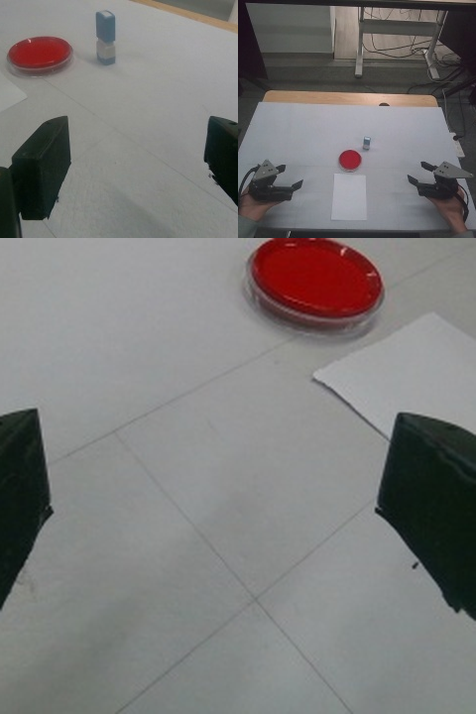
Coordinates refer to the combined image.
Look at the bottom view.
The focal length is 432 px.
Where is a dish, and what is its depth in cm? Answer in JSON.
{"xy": [316, 282], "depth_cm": 24.6}
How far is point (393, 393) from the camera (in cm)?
21.9
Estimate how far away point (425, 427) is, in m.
0.087
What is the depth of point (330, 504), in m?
0.180
